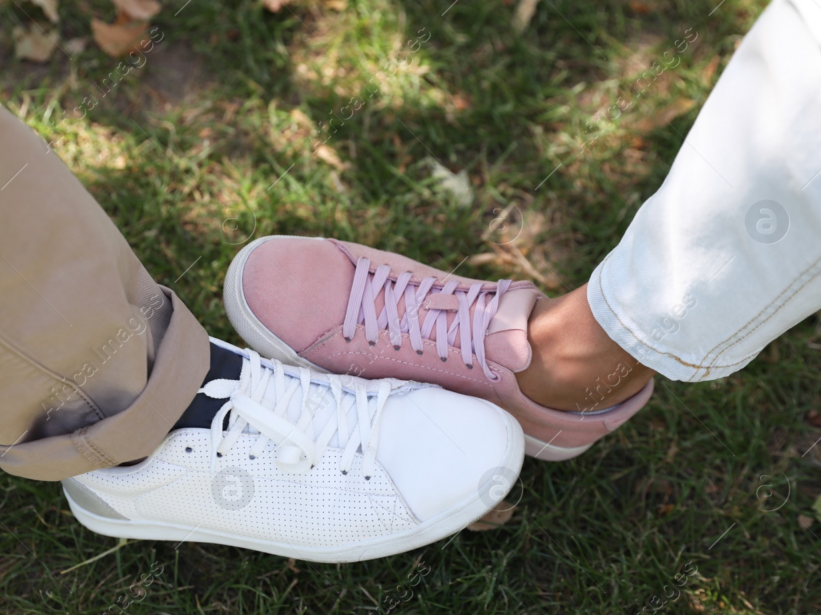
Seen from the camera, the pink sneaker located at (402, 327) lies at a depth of 56 centimetres.
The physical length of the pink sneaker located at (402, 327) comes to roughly 27 centimetres.
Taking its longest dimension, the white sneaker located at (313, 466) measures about 27 centimetres.
